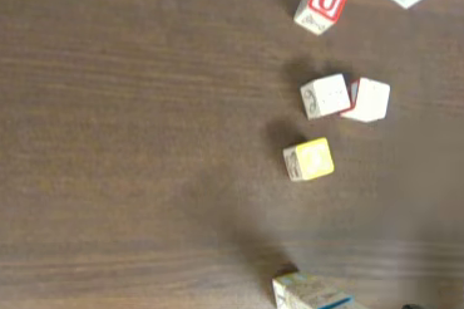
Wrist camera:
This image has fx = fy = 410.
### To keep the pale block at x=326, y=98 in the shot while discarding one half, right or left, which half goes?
left

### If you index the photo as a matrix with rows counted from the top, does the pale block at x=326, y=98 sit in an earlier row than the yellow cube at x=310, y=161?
yes

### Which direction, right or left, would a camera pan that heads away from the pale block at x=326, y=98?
left

